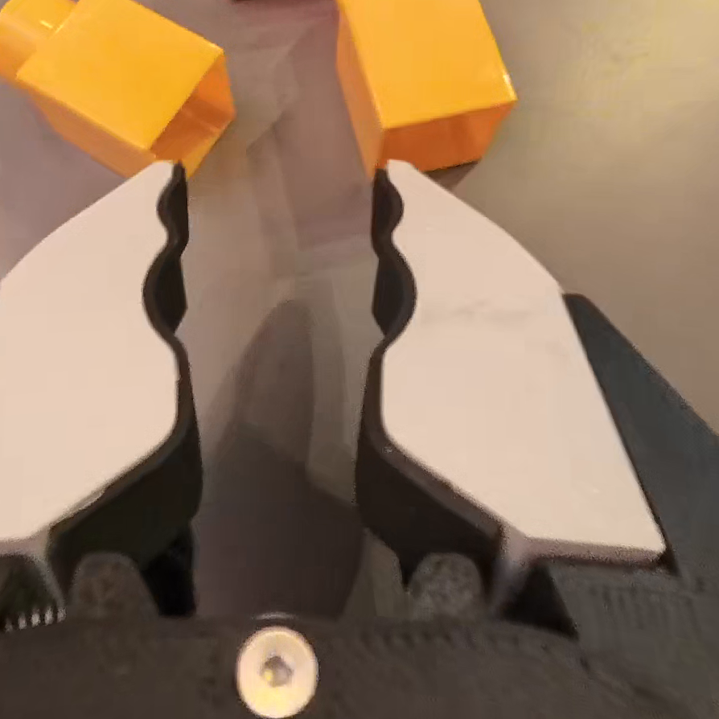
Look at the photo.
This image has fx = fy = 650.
Query: How far away does point (486, 326) sit from the point where this was shot (centimeters)?
Result: 9.0
Query: Which of the two, point (63, 117) or point (592, 695), is further from the camera?
Result: point (63, 117)
Query: What is the distance between the camera and point (46, 200) (centimeters)?
Result: 15.8
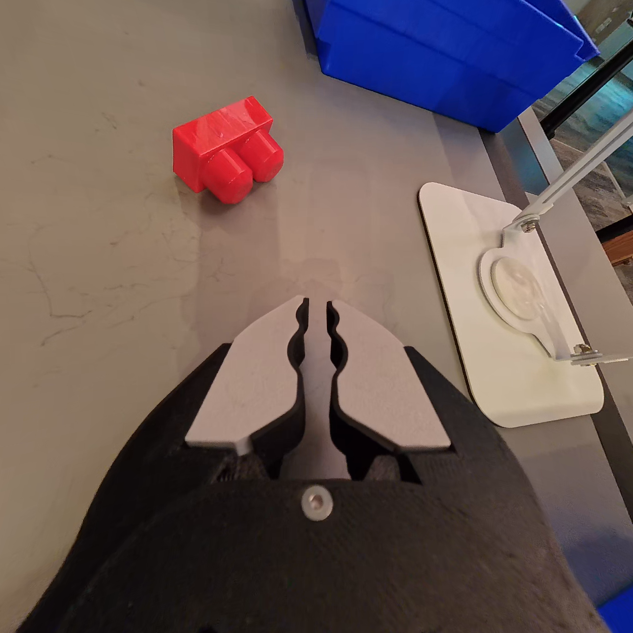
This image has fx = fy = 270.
Query: How far away does point (338, 284) sit from the point where this was shot (centimeters)?
Result: 18.5
Query: Which of the two, point (515, 102) or point (274, 272), is further from the camera?
Result: point (515, 102)
Query: What is the distance between the camera and point (375, 147) (centimeters)?
Result: 25.5
